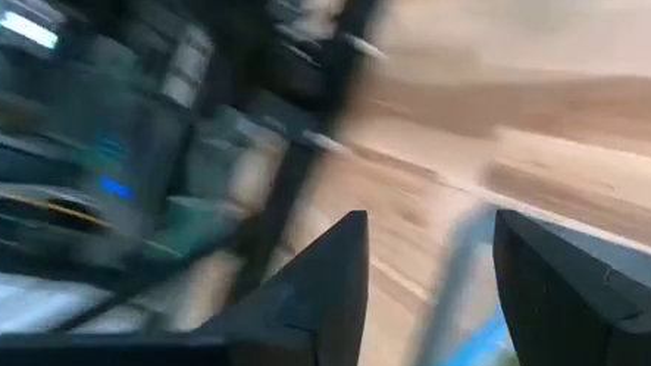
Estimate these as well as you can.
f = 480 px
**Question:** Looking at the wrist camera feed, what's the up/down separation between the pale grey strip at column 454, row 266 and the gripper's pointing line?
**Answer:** 13.9cm down.

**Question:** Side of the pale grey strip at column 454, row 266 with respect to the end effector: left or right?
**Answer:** Right.

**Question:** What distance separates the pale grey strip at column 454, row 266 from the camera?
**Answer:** 33.2cm.

